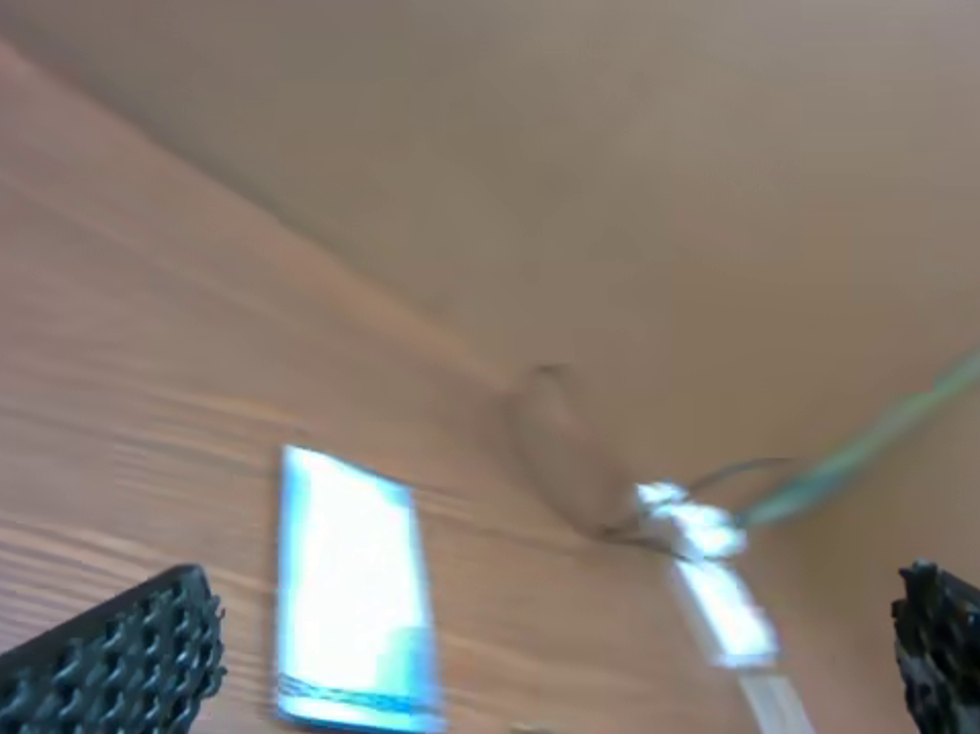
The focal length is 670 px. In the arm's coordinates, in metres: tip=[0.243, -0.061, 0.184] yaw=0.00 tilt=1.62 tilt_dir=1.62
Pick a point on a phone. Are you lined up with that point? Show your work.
Phone: pixel (357, 630)
Going straight down, the gripper lands: below the image
Gap right in the image ≈ 0.061 m
Gap up in the image ≈ 0.166 m
Image right, in the arm's axes = (cos(yaw), sin(yaw)) = (cos(0.00), sin(0.00)) = (1.000, 0.000)
Image up, in the arm's axes = (-sin(yaw), cos(yaw)) = (0.000, 1.000)
Move = gap right × image right + gap up × image up = 0.061 × (1.000, 0.000) + 0.166 × (0.000, 1.000) = (0.061, 0.166) m
New position = tip + move = (0.243, -0.061) + (0.061, 0.166) = (0.304, 0.105) m
Distance to move = √(0.061² + 0.166²) = 0.177 m
Lined up (within 0.02 m)? 0.177 ≥ 0.02, so no
